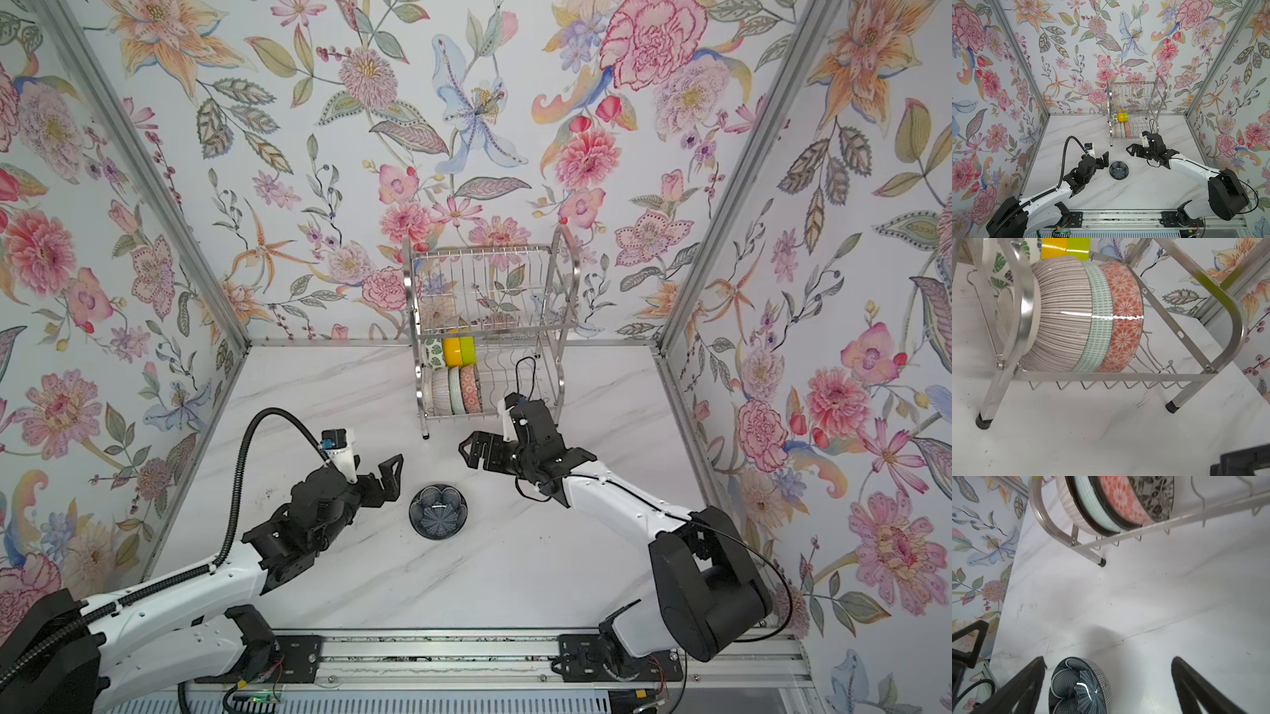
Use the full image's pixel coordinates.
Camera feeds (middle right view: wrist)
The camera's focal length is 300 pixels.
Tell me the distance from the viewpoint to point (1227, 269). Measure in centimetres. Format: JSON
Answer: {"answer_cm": 85.3}
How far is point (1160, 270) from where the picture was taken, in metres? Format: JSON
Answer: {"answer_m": 0.771}
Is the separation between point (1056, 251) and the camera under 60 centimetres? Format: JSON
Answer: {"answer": true}
